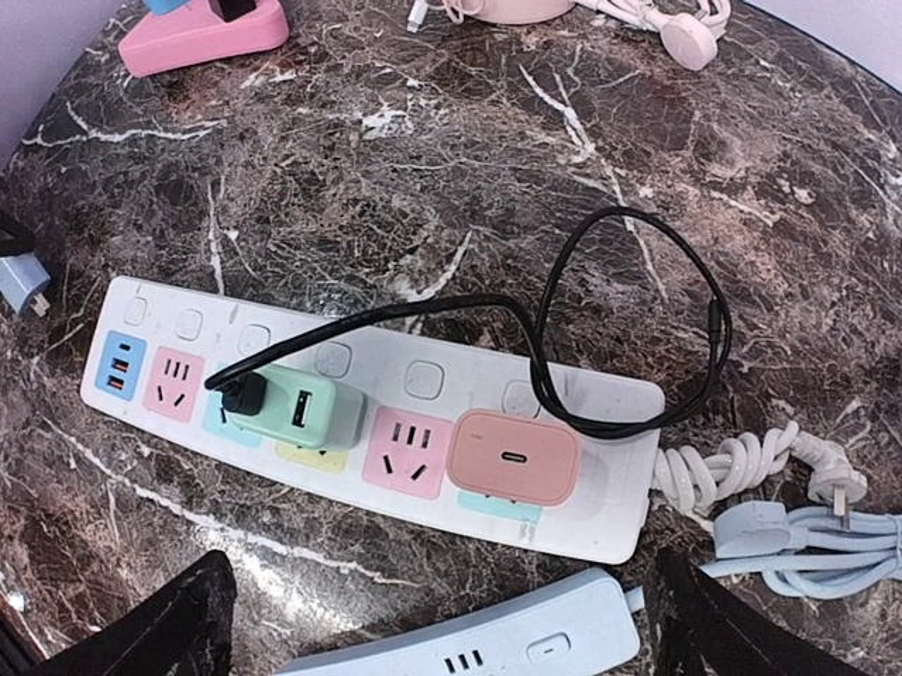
### If the gripper's fingertips are the origin and the axes are the camera's (x forward, y left, z up), what are the black plug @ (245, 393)'s coordinates in inches?
(2.5, 2.6, 1.3)

### Using camera axes x forward, y left, z up, what displacement in inches would take the gripper's fingertips to the white power strip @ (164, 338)?
(5.1, 5.6, 2.0)

